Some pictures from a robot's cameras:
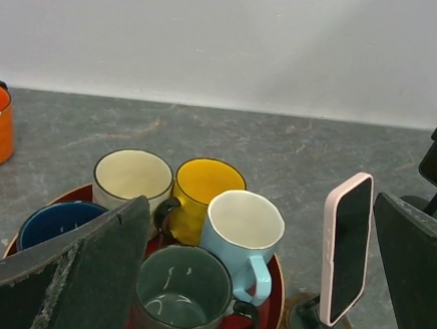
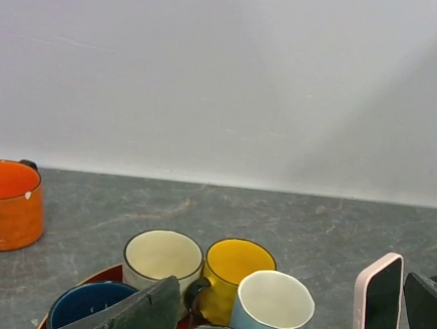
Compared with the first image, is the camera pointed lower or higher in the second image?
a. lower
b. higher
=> b. higher
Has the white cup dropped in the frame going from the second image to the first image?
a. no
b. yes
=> a. no
